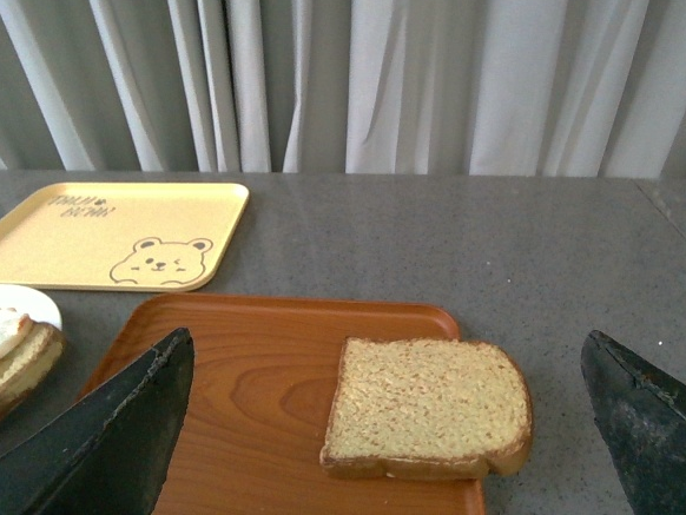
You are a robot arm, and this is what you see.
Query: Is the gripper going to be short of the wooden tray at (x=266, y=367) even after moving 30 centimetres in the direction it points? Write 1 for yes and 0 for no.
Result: 0
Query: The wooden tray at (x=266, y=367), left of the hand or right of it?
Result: My answer: left.
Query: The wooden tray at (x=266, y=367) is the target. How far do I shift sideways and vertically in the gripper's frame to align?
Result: Move the gripper 8.0 centimetres to the left and 22.9 centimetres down.
